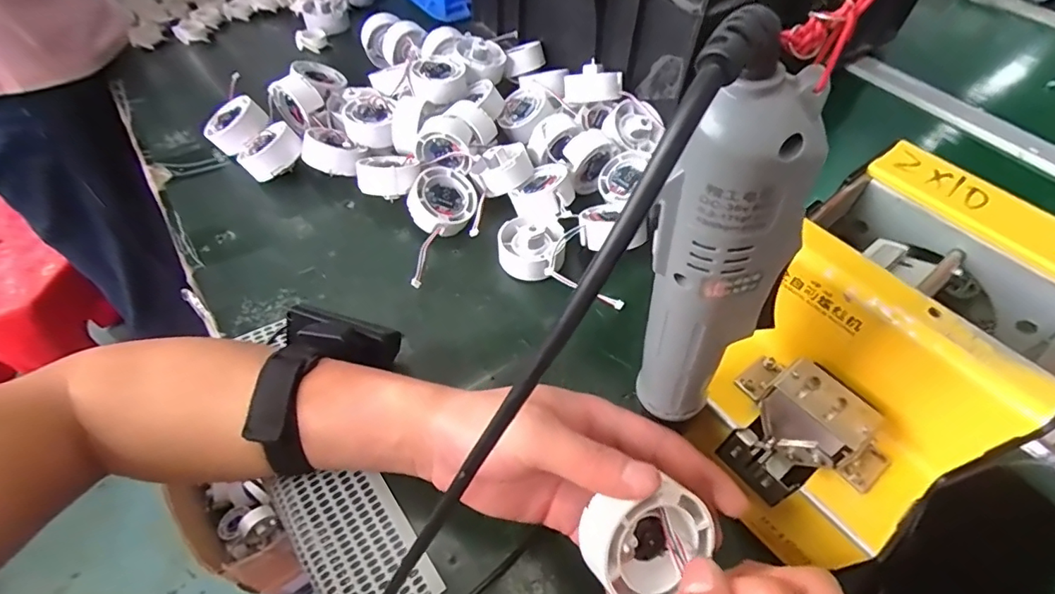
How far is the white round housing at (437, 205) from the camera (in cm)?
43.9
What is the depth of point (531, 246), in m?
0.401
